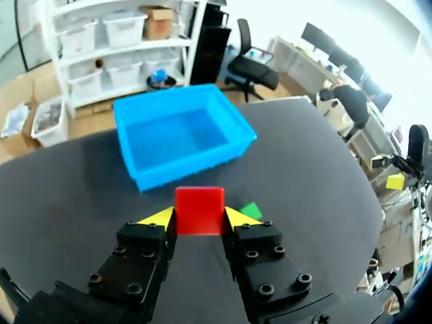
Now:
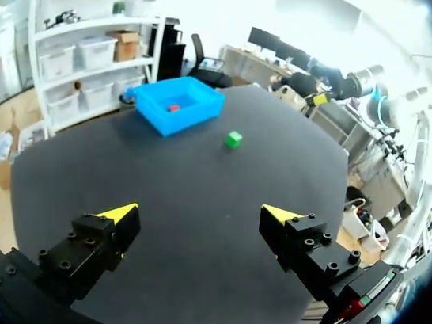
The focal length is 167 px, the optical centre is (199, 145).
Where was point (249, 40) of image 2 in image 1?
[302, 37]
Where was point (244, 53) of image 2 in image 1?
[296, 49]
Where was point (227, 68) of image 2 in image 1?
[275, 62]
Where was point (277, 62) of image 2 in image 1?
[330, 67]
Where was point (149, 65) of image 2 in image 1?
[186, 47]
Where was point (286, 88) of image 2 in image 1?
[335, 102]
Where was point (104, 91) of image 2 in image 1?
[130, 71]
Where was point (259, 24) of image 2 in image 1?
[314, 21]
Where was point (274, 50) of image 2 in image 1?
[327, 53]
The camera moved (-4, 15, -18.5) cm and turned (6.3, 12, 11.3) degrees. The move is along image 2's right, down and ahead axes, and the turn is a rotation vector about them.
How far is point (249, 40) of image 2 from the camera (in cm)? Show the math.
Match in image 1: (302, 37)
Lens distortion: too large to triangulate
Depth ≈ 279.5 cm
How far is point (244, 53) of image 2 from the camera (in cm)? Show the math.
Match in image 1: (296, 49)
Lens distortion: too large to triangulate
Depth ≈ 239.1 cm
